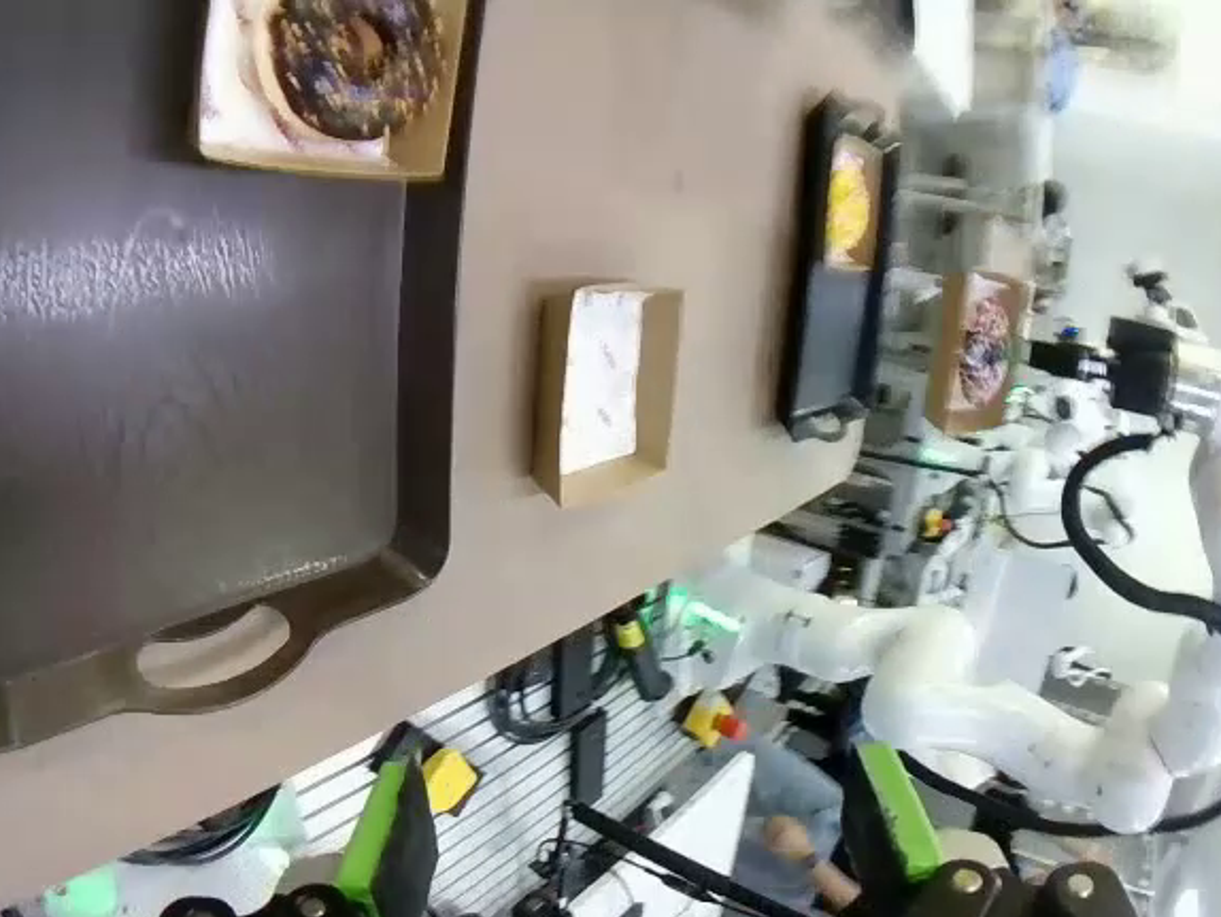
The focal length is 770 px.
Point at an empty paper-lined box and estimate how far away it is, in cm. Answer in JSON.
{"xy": [607, 388], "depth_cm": 55.5}
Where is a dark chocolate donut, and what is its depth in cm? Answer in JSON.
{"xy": [349, 54], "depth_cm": 26.6}
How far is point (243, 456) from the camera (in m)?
0.325
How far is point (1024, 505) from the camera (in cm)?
248.6
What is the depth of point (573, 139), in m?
0.449
